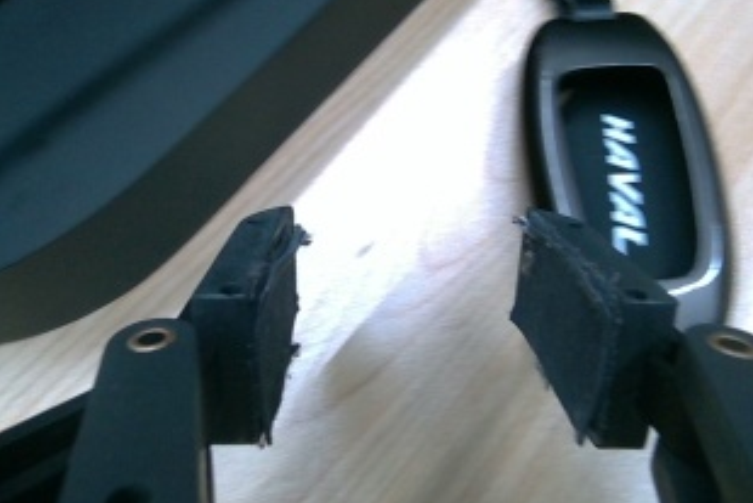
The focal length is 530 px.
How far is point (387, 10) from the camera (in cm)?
15.8
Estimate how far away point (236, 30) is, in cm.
17.5
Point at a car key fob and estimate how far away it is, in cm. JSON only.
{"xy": [623, 159], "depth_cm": 12.2}
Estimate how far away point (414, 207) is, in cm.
13.6
